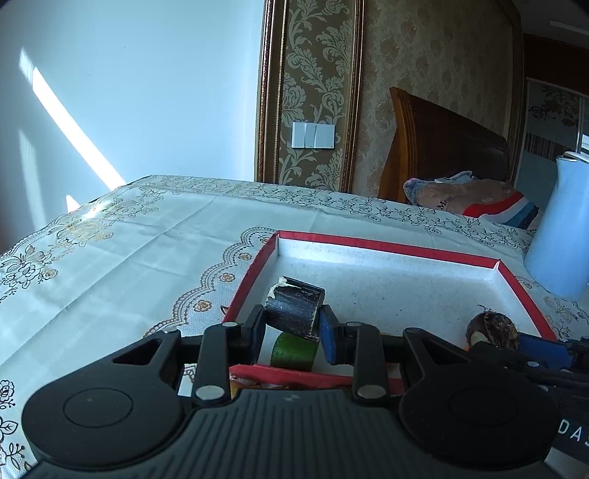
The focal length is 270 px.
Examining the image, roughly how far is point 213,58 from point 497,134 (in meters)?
2.445

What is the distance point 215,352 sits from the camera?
0.263 feet

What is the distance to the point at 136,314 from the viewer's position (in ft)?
0.766

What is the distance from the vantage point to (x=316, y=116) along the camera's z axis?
0.890m

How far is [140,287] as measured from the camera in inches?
10.65

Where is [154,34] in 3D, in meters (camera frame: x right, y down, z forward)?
(-0.411, -0.634, 0.567)

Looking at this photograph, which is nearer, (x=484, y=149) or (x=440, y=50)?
(x=440, y=50)

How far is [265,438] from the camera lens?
46 millimetres

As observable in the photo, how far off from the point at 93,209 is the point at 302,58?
768mm

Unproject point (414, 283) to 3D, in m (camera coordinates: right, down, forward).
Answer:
(0.148, 0.046, 0.307)

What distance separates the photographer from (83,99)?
21.85 inches

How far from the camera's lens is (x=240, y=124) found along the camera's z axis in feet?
2.649

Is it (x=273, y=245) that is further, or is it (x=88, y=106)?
(x=88, y=106)

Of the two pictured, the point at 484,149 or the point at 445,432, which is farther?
the point at 484,149

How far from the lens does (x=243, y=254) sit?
0.353 meters

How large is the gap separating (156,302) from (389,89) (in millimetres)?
1251

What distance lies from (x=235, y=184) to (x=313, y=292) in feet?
1.727

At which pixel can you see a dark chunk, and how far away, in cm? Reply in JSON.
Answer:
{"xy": [295, 308], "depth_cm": 14.4}

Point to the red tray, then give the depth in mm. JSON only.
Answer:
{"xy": [387, 250], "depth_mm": 326}
